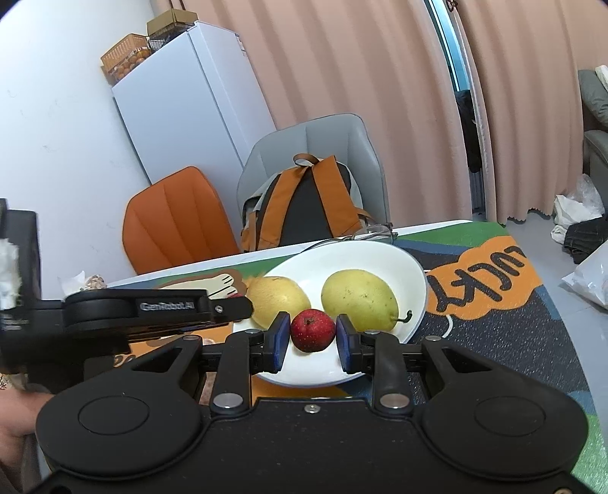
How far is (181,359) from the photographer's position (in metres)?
0.075

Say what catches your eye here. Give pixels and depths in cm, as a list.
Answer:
- small red fruit (312, 330): 12.5 cm
- white plate (379, 250): 33.0 cm
- cartoon-print table mat (494, 323): 22.7 cm

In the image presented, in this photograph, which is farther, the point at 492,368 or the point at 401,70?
the point at 401,70

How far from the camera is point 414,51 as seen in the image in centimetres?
105.8

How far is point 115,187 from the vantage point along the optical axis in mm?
992

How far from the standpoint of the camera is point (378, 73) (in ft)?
3.821

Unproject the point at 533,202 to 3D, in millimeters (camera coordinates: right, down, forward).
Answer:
(1364, -295, 1333)

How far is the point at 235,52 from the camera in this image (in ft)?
3.447

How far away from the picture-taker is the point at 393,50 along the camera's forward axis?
3.524ft

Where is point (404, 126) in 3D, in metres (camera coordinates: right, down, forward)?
(0.467, -0.627, 1.284)

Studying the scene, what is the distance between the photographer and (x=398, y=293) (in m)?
0.281

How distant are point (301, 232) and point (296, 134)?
352 millimetres

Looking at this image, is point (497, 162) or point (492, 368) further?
point (497, 162)

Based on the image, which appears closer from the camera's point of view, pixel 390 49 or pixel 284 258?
pixel 284 258

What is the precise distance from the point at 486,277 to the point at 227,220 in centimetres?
95.2

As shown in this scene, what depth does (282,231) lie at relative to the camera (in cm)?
70.4

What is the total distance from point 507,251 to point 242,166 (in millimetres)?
994

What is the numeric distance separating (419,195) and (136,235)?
1.414 meters
